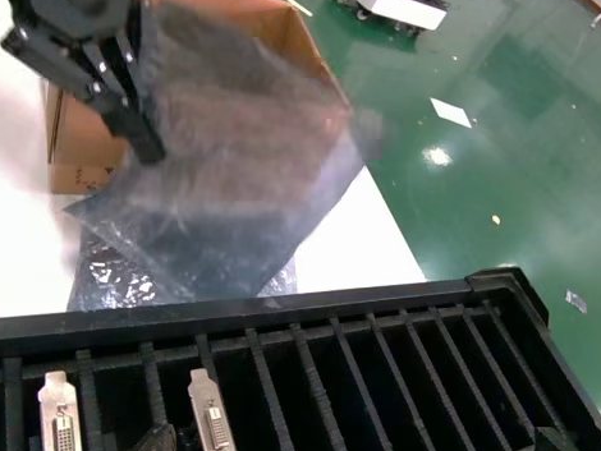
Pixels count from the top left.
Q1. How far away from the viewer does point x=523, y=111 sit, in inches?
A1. Roughly 137.5in.

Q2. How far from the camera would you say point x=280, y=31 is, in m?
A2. The camera is 0.738m from point x=280, y=31.

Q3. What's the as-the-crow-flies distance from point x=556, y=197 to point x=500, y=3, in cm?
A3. Just about 335.3cm.

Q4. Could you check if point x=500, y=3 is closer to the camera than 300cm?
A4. nope

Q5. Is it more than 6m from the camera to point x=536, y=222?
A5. nope

